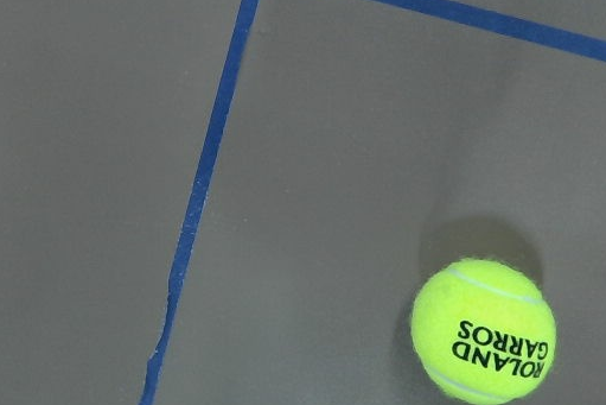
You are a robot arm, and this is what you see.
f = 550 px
how wide the ball is in cm?
Answer:
about 6.0 centimetres
